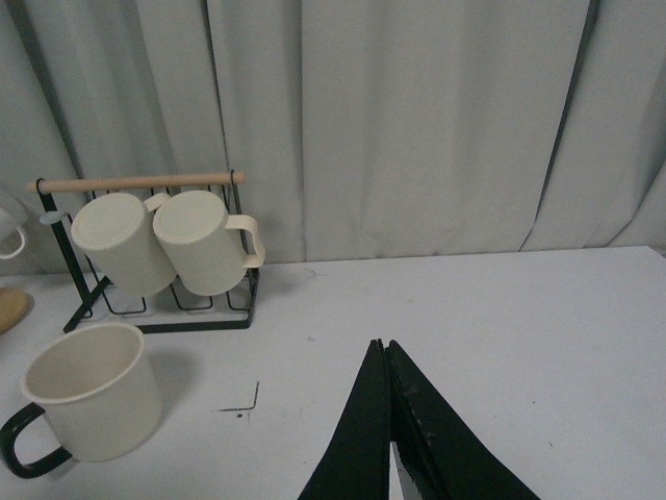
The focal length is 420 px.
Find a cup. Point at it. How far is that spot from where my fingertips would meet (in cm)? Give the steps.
Where the fingertips would meet: pixel (365, 348), depth: about 10.0 cm
Cup: pixel (91, 401), depth: about 31.3 cm
Forward = object depth - fingertip depth = 31.3 - 10.0 = 21.3 cm
Right of the fingertips: about -19.3 cm
Down from the fingertips: about 8.9 cm
Total distance = sqrt(forward^2 + right^2 + down^2) = sqrt(21.3^2 + (-19.3)^2 + 8.9^2) = 30.1 cm
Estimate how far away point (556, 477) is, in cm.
34.1
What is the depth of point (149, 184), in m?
0.472
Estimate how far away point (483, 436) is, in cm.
37.5
